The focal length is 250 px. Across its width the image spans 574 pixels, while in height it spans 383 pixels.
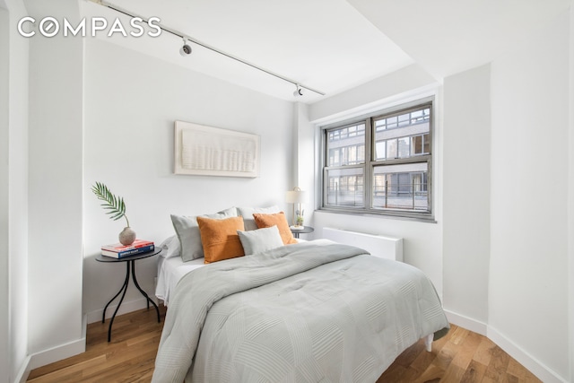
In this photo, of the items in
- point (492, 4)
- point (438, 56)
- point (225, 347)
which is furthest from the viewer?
point (438, 56)

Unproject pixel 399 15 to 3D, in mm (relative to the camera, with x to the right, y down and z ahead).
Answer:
(719, -1123, 1615)

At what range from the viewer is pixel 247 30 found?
2234 mm

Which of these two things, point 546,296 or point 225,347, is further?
point 546,296

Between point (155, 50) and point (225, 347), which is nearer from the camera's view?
point (225, 347)

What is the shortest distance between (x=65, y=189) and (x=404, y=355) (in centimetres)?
284

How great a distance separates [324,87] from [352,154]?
106 cm

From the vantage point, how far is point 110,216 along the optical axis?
2.46 m

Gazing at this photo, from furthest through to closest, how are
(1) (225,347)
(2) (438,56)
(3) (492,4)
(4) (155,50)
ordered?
(4) (155,50) > (2) (438,56) > (3) (492,4) > (1) (225,347)

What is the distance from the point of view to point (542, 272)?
1722mm

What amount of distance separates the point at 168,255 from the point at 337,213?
2380 millimetres

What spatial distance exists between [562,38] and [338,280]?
2095 mm

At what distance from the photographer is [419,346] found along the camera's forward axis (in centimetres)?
201

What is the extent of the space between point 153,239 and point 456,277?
9.99 ft

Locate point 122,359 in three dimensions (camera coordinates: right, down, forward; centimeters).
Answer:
(-121, 123, 186)

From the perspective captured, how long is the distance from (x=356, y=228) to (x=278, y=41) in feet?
8.12

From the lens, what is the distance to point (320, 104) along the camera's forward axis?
3963 mm

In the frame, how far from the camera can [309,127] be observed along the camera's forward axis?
163 inches

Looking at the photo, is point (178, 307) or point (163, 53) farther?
point (163, 53)

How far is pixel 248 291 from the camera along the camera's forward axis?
153 centimetres

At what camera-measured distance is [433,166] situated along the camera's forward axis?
2898mm

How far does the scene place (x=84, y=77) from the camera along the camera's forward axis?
2309mm

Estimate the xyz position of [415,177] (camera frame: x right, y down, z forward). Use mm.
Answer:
(1586, -177, 3115)
